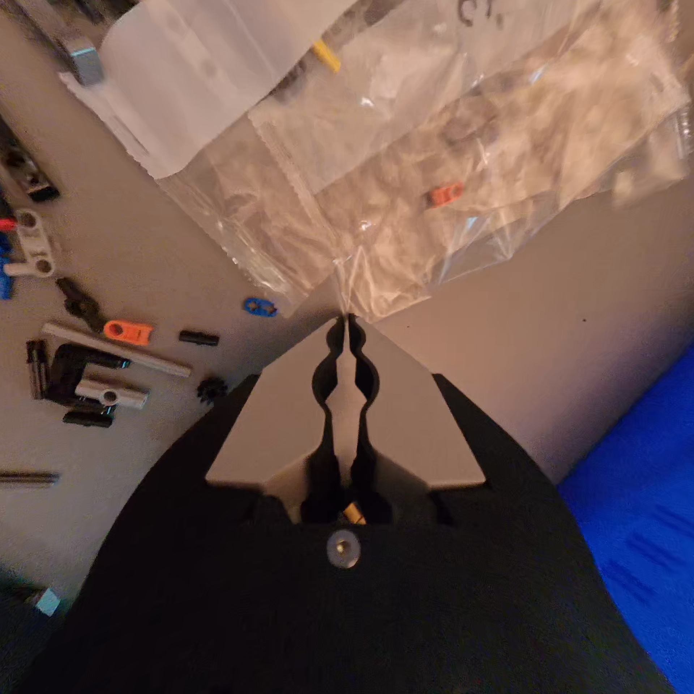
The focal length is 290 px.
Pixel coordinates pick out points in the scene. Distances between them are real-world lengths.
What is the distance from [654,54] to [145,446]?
327mm

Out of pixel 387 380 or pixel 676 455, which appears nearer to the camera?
pixel 387 380

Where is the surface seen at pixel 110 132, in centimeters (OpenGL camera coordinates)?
(-9.0, 8.2, -11.1)

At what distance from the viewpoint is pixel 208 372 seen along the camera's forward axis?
0.140 meters

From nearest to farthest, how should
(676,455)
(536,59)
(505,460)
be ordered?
1. (505,460)
2. (536,59)
3. (676,455)

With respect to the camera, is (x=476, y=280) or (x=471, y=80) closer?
(x=471, y=80)

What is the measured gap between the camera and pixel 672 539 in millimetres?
170

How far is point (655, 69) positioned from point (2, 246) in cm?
31.7

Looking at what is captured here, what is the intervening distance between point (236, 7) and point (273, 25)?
13 mm

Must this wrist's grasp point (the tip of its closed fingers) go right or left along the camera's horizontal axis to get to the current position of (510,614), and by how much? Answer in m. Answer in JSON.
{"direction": "right", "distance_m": 0.023}

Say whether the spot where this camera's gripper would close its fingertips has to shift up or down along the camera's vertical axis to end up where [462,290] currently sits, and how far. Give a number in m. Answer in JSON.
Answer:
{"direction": "up", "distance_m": 0.019}

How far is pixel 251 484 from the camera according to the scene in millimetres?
63

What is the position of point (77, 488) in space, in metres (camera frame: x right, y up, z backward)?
(-0.122, -0.064, -0.132)

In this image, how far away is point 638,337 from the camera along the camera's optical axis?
0.750 feet

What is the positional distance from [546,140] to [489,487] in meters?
0.200

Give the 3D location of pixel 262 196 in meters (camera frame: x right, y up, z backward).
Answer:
(-0.038, 0.067, -0.131)

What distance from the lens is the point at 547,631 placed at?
0.041 meters

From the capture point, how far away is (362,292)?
0.505 ft

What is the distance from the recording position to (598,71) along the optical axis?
0.508 ft

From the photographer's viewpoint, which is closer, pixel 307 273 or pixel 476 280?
pixel 307 273

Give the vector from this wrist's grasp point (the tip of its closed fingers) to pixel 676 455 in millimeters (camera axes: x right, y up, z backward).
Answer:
(226, -89, -48)

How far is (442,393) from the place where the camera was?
0.287ft

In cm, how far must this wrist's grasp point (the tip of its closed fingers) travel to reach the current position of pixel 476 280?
8.4

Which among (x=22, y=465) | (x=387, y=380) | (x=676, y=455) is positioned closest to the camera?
(x=387, y=380)

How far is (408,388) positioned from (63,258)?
0.465 feet

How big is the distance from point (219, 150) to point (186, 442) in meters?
0.118

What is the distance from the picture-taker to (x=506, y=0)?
12.8 cm
